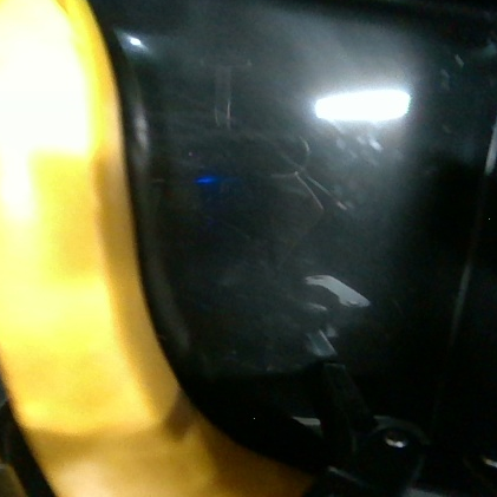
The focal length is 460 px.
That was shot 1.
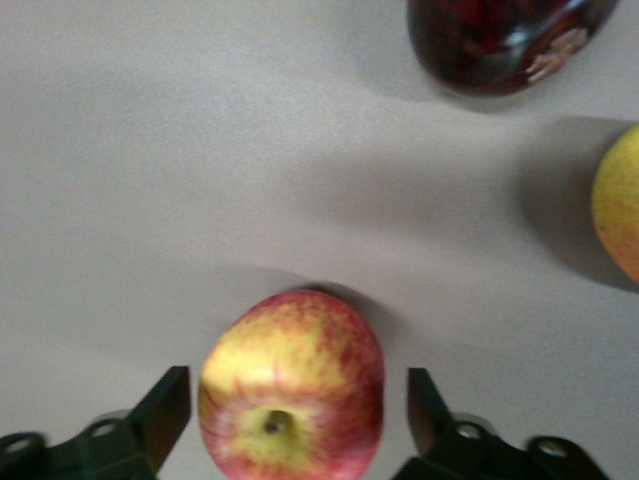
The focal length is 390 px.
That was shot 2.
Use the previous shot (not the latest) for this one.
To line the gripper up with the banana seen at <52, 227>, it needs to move three centimetres left.
